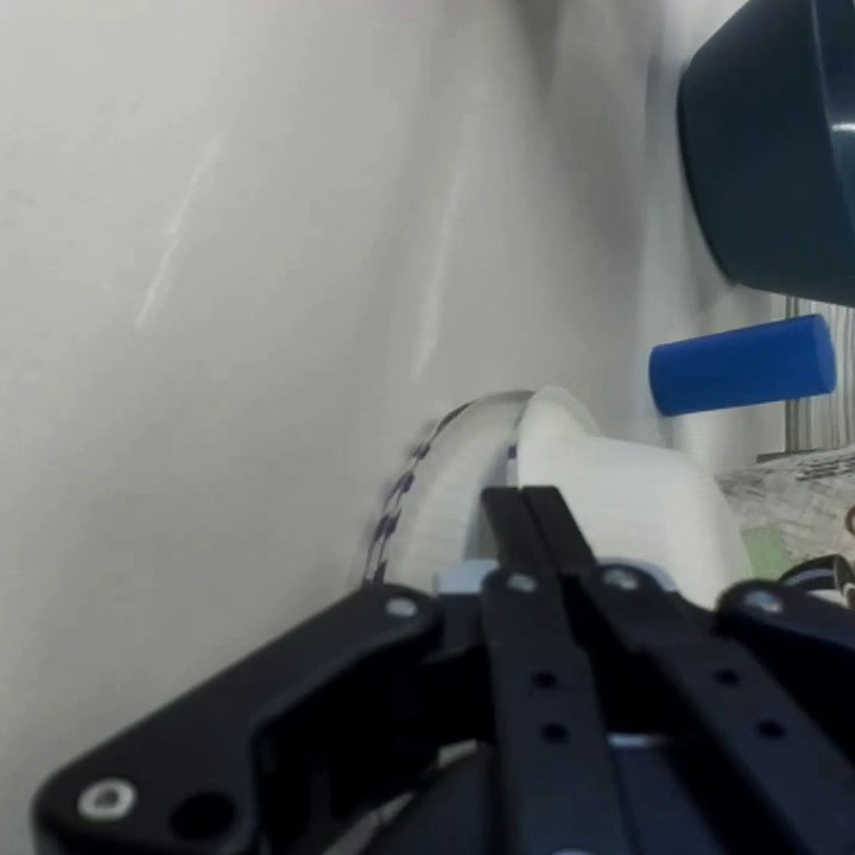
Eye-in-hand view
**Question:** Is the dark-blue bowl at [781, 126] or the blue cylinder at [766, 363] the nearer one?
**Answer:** The blue cylinder.

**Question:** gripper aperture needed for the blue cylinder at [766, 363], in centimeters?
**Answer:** 2.8 cm or so.

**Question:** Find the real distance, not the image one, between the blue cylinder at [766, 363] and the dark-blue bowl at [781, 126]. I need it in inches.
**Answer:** Estimated: 4.8 in.

